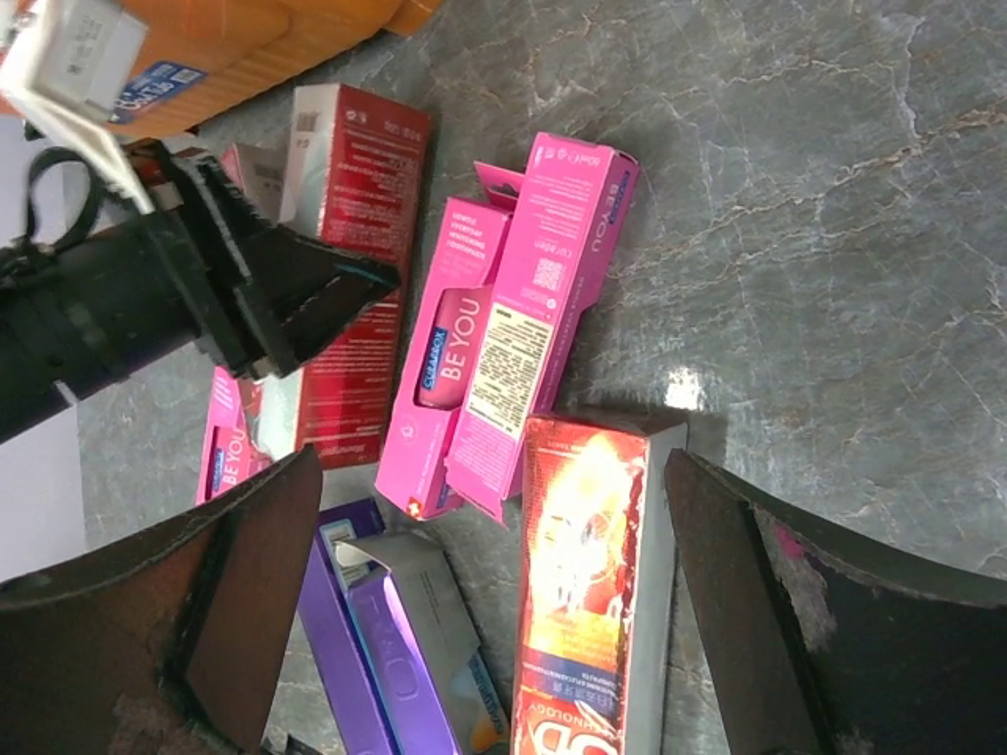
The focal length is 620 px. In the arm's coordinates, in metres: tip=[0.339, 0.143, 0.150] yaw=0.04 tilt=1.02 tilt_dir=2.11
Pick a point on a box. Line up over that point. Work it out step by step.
Box: at (600, 538)
Going straight down, the gripper lands at: (665, 428)
Offset right in the picture ≈ -0.023 m
Offset up in the picture ≈ -0.044 m
Picture right, in the arm's axes = (cos(yaw), sin(yaw)) = (cos(0.04), sin(0.04)) = (0.999, 0.040)
Picture up, in the arm's axes = (-sin(yaw), cos(yaw)) = (-0.040, 0.999)
Move = offset right × picture right + offset up × picture up = -0.023 × (0.999, 0.040) + (-0.044) × (-0.040, 0.999) = (-0.021, -0.045) m
Goal = tip + move = (0.339, 0.143) + (-0.021, -0.045) = (0.318, 0.098) m
Distance to move = √((-0.021)² + (-0.045)²) = 0.050 m
Already lined up (within 0.02 m)? 0.050 ≥ 0.02, so no
